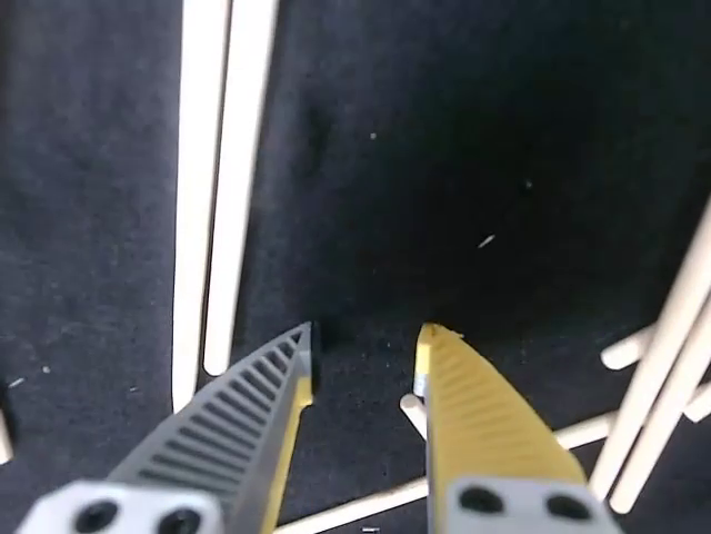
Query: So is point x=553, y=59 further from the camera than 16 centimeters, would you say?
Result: nope
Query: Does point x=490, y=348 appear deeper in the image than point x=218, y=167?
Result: yep
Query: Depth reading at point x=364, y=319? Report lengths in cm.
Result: 11.5 centimeters
